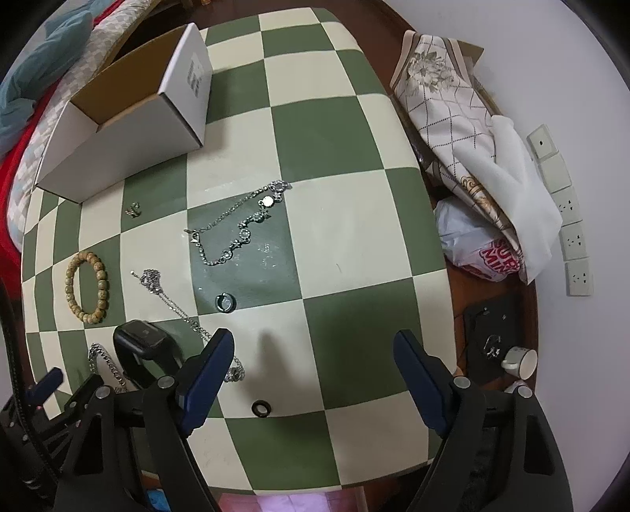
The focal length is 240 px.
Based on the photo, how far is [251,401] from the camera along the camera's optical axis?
0.151 metres

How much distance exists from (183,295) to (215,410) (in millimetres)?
90

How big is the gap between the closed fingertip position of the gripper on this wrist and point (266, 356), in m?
0.047

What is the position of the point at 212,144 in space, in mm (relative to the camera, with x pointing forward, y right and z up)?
(170, -83, 102)

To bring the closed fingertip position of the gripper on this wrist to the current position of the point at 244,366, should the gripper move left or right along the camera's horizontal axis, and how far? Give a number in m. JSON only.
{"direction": "left", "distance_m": 0.049}

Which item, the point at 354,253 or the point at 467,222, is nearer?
the point at 354,253

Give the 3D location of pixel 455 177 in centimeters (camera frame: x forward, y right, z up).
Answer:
(42.3, 30.0, 18.9)

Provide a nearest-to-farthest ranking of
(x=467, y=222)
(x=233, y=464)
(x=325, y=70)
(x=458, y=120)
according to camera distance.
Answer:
(x=233, y=464), (x=325, y=70), (x=458, y=120), (x=467, y=222)

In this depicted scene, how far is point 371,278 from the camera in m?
0.158

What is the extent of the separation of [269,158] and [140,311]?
0.159 metres

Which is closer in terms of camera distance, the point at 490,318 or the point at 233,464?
the point at 233,464

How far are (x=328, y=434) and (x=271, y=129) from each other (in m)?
0.237

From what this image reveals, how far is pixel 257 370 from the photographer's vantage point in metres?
0.153

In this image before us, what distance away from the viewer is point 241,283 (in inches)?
6.26

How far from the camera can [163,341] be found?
0.467ft

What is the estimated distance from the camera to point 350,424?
14.8 cm

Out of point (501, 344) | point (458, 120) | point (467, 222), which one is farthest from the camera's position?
point (501, 344)

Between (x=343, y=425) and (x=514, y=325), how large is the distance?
2.419 ft

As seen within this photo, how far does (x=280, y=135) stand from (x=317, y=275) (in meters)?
0.113

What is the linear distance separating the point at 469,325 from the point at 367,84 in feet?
2.095

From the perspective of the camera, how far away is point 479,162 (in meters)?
0.374

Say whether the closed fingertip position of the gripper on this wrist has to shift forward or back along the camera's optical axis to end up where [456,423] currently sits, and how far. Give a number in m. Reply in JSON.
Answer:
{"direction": "back", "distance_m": 0.082}

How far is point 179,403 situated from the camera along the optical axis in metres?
0.061

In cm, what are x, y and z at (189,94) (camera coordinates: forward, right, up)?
(13.3, -9.5, 13.3)

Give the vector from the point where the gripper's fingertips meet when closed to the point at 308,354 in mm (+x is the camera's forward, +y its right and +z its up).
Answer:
(24, -4, -21)

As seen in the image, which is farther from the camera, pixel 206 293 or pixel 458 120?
pixel 458 120

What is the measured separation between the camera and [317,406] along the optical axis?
150 mm
